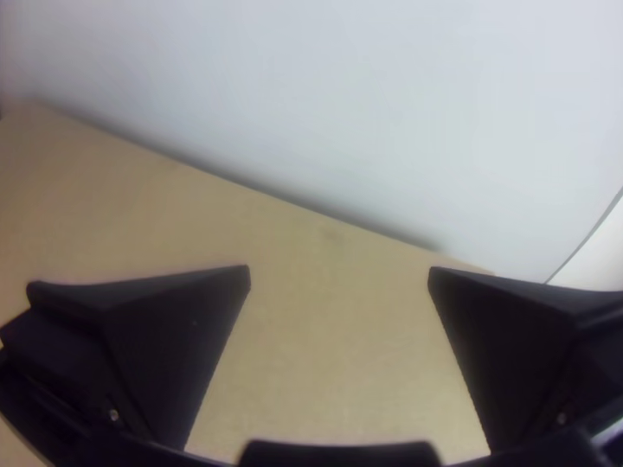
### Okay, pixel (457, 422) versus pixel (505, 316): which one's closer to the camera? Tell me briefly.
Should be pixel (505, 316).

### From the camera, how far is pixel (281, 54) in millimeters? Answer in a sentence.
That's 422 mm.

### Report the depth value at pixel (390, 358). I need it in millimeters. Tell me briefly.
326 mm.

### Camera-to-pixel (501, 303) range in millimeters? Tell me briefly.
Roughly 63 mm from the viewpoint.

